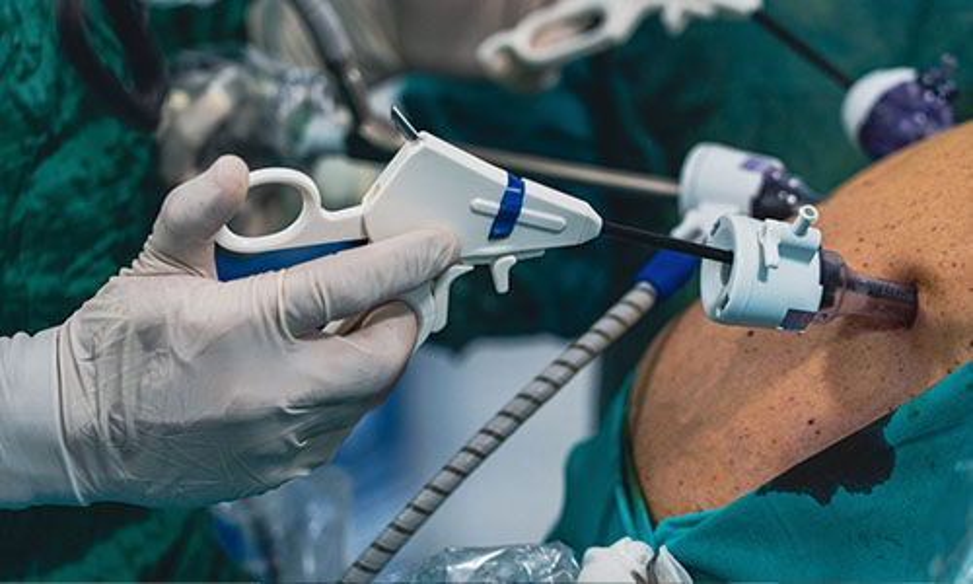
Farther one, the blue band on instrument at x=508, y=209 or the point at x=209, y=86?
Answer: the point at x=209, y=86
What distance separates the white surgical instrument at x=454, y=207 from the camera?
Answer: about 592 millimetres
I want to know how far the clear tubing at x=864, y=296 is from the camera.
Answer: about 599 millimetres
